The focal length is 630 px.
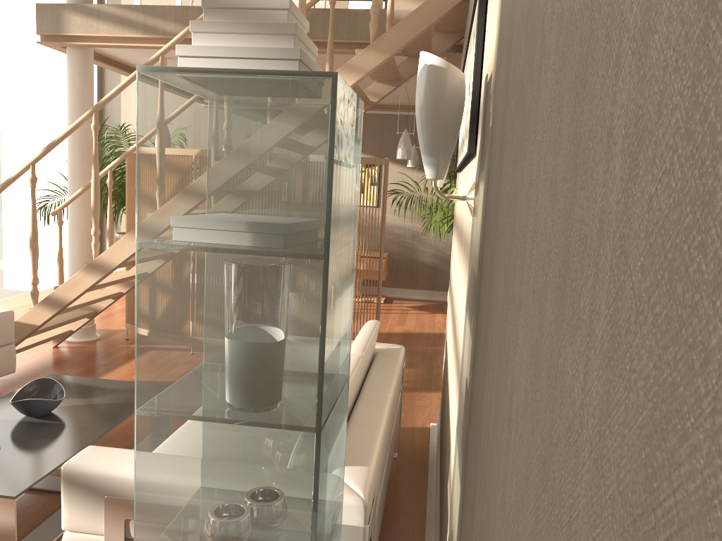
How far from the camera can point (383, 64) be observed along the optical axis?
387 centimetres

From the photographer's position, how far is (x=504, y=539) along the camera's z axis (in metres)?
0.59

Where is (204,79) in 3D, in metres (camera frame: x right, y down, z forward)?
(-0.27, -0.33, 1.09)

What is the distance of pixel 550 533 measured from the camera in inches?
15.3

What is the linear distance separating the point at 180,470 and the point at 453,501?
0.69 meters

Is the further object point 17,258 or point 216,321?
point 17,258

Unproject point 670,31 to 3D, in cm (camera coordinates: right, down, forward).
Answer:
(12, -9, 23)

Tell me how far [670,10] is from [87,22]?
5404mm

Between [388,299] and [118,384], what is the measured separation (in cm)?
503

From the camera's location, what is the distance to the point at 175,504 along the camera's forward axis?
120 cm

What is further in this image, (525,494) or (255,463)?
(255,463)

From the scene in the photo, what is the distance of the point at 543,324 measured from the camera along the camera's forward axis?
1.51 feet

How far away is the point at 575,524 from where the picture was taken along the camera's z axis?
327 millimetres

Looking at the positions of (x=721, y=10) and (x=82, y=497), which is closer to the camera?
(x=721, y=10)

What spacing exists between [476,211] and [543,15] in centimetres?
82

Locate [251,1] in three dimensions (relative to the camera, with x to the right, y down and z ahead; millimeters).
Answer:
(-200, -492, 1141)

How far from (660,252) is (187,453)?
1103 millimetres

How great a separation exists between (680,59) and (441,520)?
88.4 inches

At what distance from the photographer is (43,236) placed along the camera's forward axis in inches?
294

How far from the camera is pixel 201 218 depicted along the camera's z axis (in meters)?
1.12

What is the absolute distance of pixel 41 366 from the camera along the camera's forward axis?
4.55 meters

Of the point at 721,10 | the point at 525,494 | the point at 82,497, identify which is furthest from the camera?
the point at 82,497

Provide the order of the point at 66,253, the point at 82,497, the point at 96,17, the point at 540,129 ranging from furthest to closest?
the point at 66,253
the point at 96,17
the point at 82,497
the point at 540,129
